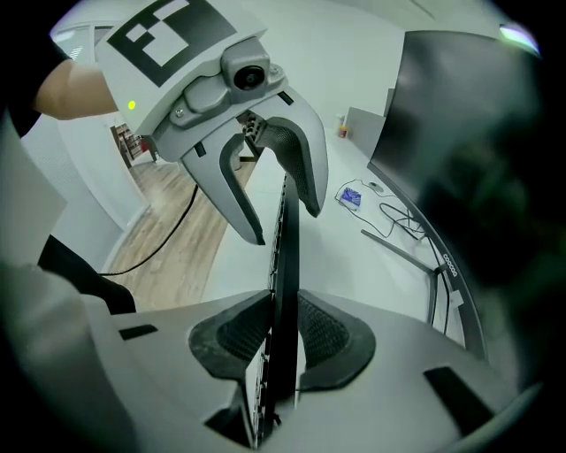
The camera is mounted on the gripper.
Query: Less than 20 centimeters between the lens and point (294, 106)? (Y/N)
Result: Y
Query: Which has the larger depth value, point (296, 283) or point (167, 290)?
Result: point (167, 290)
Query: which is nearer, point (188, 271) or point (348, 181)
Result: point (348, 181)
Query: What's the distance between point (334, 255) and point (348, 181) (cm)?
Result: 33.4
